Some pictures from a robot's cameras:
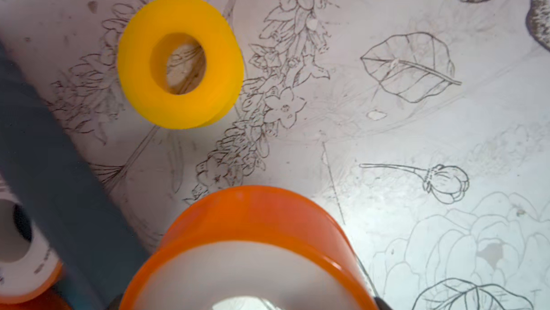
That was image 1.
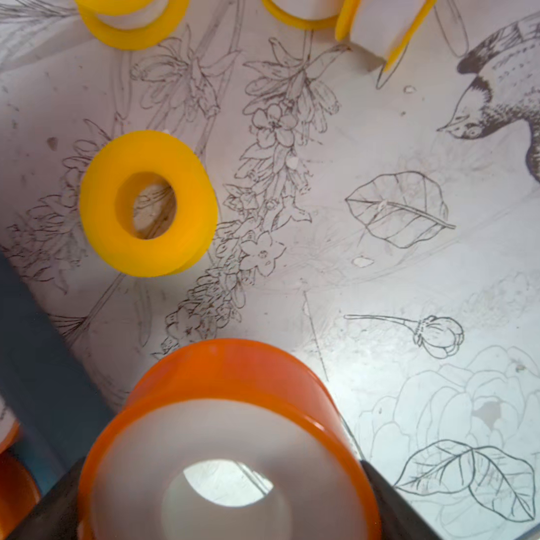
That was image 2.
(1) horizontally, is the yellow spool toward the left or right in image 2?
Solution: left
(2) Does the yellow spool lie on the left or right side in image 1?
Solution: left
